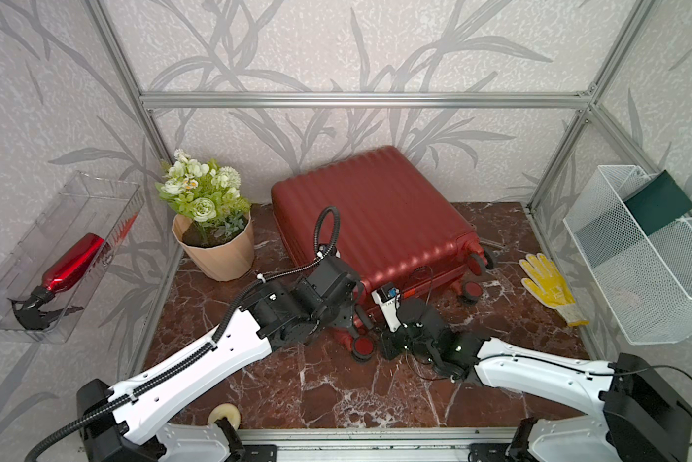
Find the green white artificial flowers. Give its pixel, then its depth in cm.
(218, 210), 86.2 cm
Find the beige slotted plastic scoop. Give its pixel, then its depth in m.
(490, 227), 1.178 m
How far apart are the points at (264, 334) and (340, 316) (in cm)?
20.7
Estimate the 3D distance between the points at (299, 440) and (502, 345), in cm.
50.3
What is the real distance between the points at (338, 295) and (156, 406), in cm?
26.2
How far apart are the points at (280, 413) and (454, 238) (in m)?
0.562
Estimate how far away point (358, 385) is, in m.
0.857
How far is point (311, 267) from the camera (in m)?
0.542
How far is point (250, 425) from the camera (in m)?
0.803
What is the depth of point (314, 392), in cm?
84.9
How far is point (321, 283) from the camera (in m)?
0.528
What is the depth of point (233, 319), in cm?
47.0
